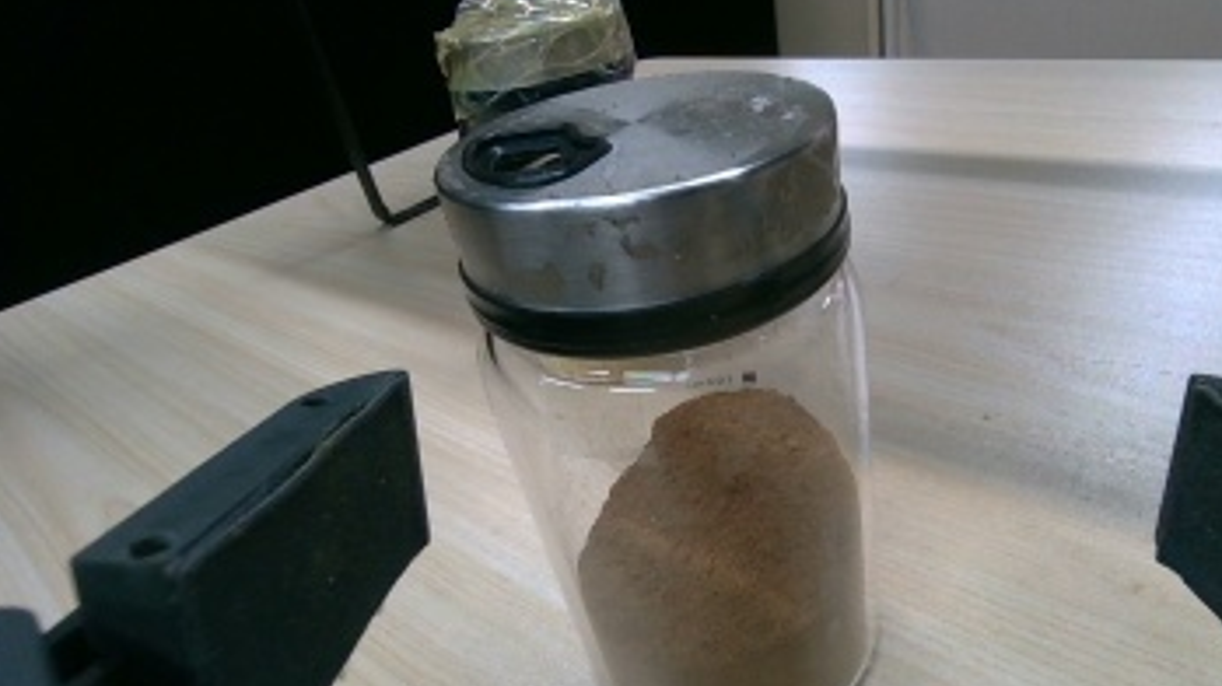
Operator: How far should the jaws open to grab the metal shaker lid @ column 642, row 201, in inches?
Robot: 2 in
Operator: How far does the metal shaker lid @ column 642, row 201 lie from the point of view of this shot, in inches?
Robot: 3 in
